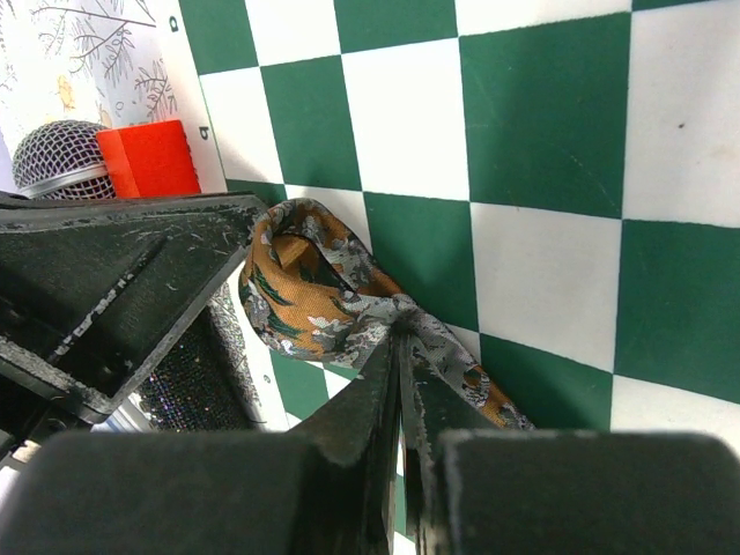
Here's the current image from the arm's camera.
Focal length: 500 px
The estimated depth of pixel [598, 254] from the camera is ten centimetres.
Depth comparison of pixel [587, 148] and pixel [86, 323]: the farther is pixel [86, 323].
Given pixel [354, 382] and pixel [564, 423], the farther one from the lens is pixel [564, 423].
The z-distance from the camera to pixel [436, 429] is eight centimetres.
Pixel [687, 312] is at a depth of ten centimetres.
